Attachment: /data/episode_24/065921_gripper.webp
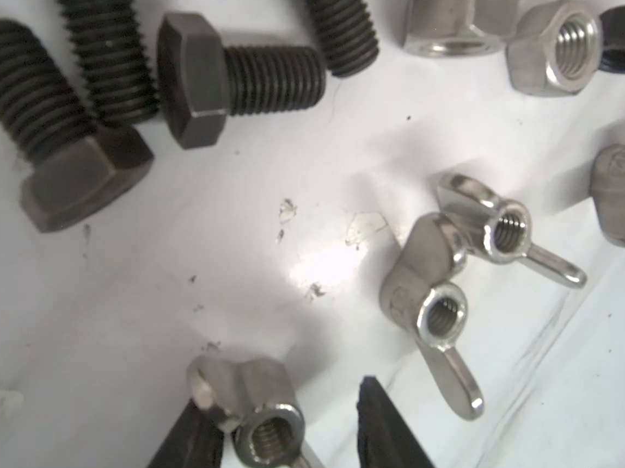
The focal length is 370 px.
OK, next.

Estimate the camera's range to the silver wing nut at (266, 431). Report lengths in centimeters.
Around 9.6cm
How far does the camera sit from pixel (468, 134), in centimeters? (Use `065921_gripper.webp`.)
Around 11.2cm
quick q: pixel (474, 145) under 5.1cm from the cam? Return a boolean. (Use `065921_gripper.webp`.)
False
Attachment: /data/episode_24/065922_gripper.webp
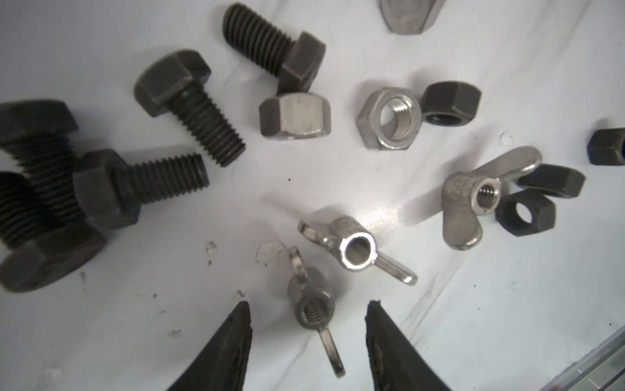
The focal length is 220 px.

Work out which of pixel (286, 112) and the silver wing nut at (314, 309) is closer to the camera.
Pixel (286, 112)
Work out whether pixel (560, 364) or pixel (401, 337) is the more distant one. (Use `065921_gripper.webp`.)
Pixel (560, 364)
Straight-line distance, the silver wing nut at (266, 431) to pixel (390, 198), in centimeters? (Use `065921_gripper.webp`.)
Around 6.6cm
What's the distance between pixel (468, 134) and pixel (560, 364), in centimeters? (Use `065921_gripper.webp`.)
Around 10.1cm
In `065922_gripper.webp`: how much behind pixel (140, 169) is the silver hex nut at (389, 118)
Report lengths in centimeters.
Around 3.1cm
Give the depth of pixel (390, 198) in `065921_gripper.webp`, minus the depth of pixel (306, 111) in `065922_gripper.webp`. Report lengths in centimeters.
3.6cm
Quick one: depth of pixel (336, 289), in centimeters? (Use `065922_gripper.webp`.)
Around 11.0cm
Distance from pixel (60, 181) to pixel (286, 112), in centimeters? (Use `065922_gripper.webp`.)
Around 7.2cm
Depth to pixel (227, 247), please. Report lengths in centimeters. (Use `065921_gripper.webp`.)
Around 9.3cm
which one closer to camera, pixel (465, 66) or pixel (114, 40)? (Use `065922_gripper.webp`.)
Pixel (114, 40)
